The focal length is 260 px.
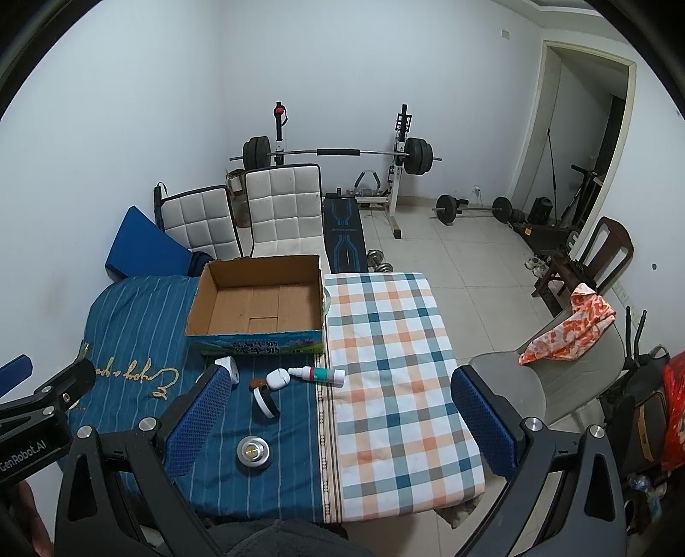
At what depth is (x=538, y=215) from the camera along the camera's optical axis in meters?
2.343

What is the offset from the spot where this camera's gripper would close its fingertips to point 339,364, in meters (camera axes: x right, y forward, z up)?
(-0.005, 0.474, -0.139)

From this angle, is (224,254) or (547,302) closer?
(224,254)

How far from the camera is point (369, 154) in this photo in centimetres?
206.2

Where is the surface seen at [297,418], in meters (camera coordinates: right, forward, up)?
(-0.092, 0.509, -0.273)

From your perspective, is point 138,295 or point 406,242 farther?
point 406,242

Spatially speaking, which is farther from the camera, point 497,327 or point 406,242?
point 406,242

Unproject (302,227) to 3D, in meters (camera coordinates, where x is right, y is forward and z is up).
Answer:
(-0.204, 1.378, 0.335)

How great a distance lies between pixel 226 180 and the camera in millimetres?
1904

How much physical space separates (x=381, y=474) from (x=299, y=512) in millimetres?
181

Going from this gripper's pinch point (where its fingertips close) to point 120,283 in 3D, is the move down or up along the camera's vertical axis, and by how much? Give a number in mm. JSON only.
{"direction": "up", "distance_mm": 59}

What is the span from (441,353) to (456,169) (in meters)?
2.267

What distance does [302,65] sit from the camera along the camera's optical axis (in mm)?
1485

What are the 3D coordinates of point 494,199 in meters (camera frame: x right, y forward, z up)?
(1.716, 2.463, 1.015)

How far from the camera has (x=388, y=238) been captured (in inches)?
83.21

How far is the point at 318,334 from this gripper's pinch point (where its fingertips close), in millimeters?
432

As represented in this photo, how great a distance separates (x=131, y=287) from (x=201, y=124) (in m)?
1.284

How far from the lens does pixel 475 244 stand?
83.89 inches

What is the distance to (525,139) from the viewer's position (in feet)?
6.190

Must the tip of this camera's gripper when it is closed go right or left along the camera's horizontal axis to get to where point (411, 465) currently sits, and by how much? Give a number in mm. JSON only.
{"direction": "right", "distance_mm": 143}

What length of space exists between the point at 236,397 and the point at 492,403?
1.887 feet

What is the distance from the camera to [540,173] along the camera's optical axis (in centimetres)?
210.3

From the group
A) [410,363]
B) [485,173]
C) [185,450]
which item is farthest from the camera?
[485,173]

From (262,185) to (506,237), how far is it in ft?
7.626

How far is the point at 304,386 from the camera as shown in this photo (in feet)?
1.842

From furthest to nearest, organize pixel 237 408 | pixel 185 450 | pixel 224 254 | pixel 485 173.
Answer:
pixel 485 173, pixel 224 254, pixel 237 408, pixel 185 450

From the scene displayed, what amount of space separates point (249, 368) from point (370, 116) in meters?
2.118
